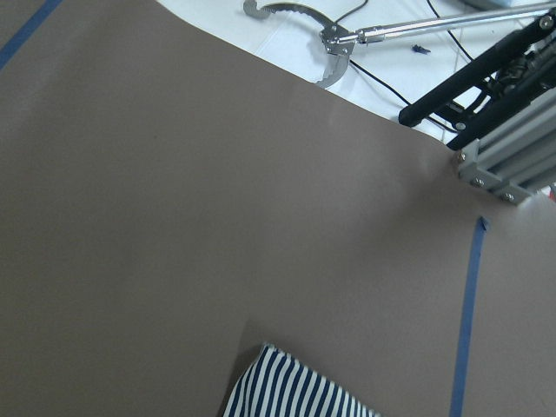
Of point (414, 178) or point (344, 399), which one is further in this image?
point (414, 178)

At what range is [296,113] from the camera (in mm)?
341

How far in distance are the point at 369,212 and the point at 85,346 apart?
222 mm

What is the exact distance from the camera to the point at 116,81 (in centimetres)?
30.2

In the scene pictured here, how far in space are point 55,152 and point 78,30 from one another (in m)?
0.10

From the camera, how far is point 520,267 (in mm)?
353

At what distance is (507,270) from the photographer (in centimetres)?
34.7

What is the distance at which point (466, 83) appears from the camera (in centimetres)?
42.9

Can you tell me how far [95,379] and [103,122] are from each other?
0.558ft

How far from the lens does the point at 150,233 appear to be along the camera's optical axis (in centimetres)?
27.0

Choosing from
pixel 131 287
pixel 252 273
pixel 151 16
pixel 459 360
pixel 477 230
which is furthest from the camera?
pixel 477 230

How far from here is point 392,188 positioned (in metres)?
0.34

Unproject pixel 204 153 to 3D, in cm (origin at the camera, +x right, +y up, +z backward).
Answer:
(-5.5, 4.3, -30.2)

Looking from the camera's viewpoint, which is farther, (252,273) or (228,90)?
(228,90)

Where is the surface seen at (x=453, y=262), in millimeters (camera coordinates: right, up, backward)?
(145, -43, -333)

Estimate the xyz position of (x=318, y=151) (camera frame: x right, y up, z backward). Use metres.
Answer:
(0.033, 0.049, -0.333)

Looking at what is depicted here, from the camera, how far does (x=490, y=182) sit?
0.35 meters

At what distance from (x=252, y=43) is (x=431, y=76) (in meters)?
0.26

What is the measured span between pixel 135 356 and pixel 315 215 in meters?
0.16

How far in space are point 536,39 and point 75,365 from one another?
448mm

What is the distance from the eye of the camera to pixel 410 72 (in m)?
0.55

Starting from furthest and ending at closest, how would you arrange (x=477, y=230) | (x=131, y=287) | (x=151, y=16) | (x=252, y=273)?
(x=477, y=230)
(x=151, y=16)
(x=252, y=273)
(x=131, y=287)

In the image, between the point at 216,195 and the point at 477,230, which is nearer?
the point at 216,195
